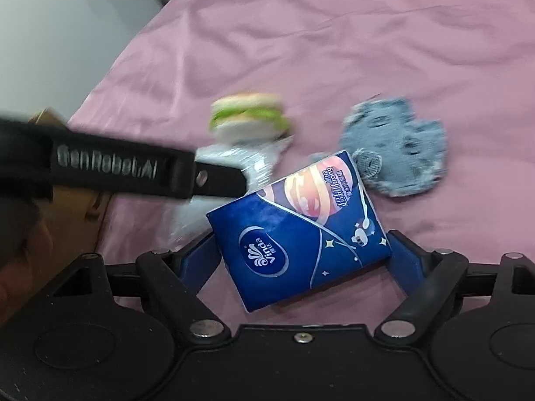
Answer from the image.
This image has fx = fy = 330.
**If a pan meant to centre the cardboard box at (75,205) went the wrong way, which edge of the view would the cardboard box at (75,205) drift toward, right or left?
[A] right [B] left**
B

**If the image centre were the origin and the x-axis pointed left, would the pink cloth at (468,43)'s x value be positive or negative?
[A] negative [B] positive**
A

